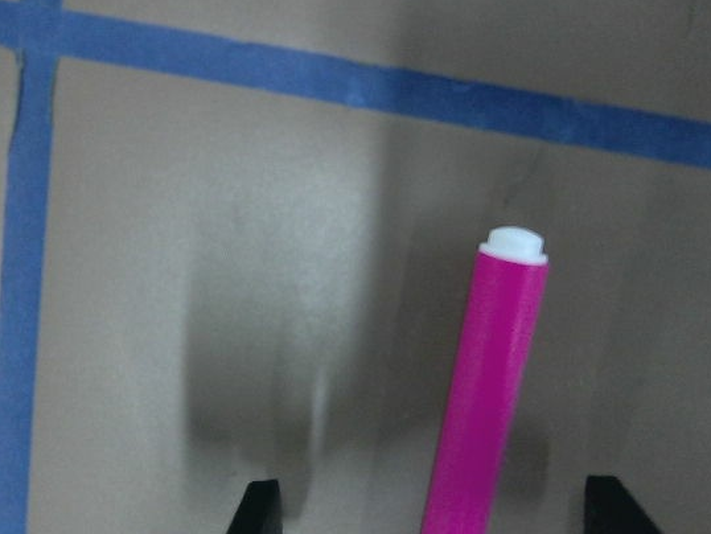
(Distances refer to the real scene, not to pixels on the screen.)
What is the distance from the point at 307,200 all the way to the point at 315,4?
0.04 meters

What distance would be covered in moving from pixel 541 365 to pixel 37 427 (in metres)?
0.13

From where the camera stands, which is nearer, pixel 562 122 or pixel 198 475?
pixel 562 122

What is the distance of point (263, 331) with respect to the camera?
15.2 centimetres

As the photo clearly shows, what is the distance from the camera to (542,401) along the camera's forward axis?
15.2 cm

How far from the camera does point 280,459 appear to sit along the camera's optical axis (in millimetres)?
158

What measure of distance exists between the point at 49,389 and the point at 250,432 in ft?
0.17

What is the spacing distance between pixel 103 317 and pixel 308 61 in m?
0.08

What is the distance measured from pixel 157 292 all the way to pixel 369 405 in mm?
59

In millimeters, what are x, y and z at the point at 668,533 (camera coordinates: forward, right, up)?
(156, 82, -70)

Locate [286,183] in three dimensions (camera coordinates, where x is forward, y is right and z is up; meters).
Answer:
(0.146, -0.016, 0.020)

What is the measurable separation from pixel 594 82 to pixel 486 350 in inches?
2.62

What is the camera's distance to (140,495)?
0.531 feet

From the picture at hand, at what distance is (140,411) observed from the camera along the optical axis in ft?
0.52

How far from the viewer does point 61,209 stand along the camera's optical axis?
15.0cm

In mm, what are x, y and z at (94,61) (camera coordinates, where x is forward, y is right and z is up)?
(143, -59, 47)

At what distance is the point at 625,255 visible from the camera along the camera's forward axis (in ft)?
0.47

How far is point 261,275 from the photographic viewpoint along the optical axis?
0.15m

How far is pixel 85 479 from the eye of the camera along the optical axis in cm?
16.2
